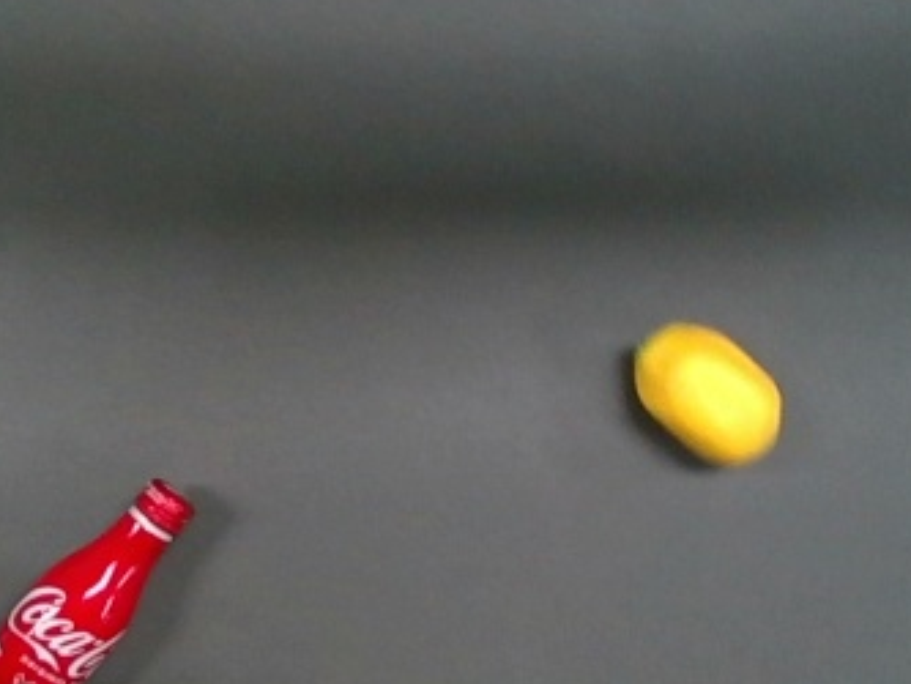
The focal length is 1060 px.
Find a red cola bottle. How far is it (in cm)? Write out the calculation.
Location: (53, 641)
Edges: (18, 606), (95, 672)
Apparent span = √((95 − 18)² + (672 − 606)²) = 101 px
Actual span ≈ 5.2 cm
Depth = focal length × actual span ÷ apparent span = 1060 × 5.2 ÷ 101 = 54.6 cm
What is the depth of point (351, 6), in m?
0.563
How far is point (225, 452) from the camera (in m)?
0.573
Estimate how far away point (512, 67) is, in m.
0.564
